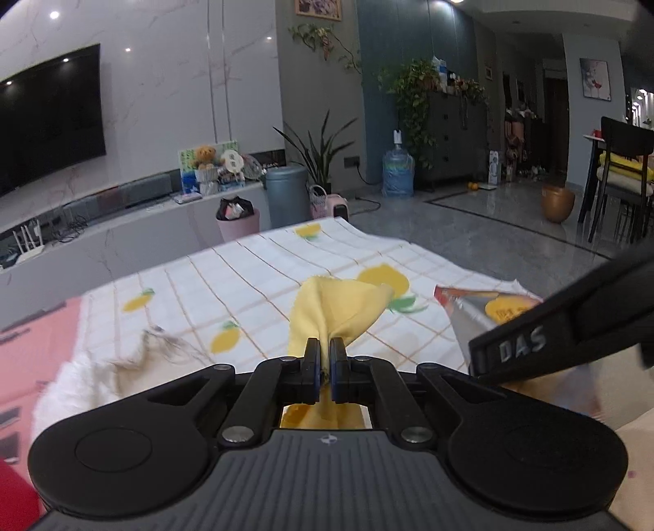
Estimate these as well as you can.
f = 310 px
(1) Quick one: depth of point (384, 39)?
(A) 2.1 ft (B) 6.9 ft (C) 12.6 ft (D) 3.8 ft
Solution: B
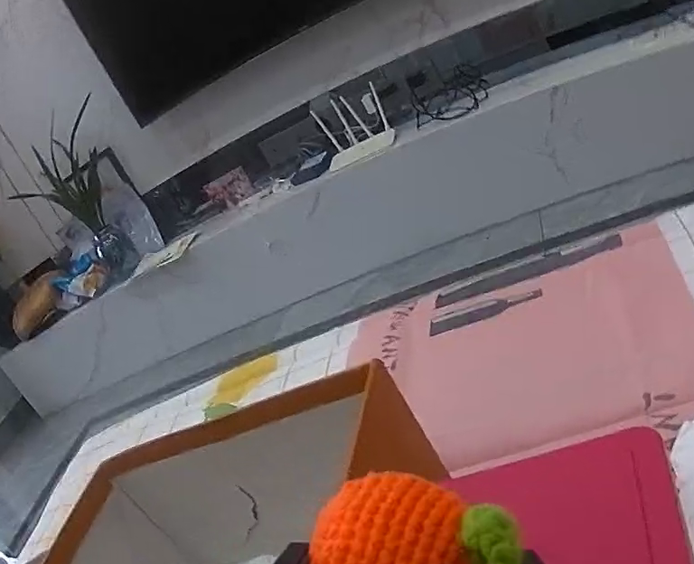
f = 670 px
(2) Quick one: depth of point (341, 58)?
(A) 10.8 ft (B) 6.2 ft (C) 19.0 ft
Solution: B
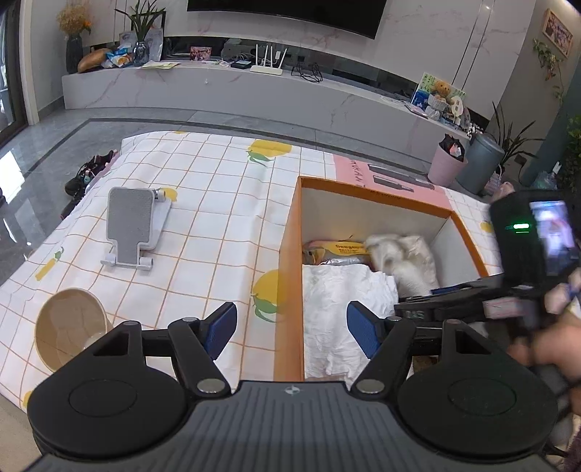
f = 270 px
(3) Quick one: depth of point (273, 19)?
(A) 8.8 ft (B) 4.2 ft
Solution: B
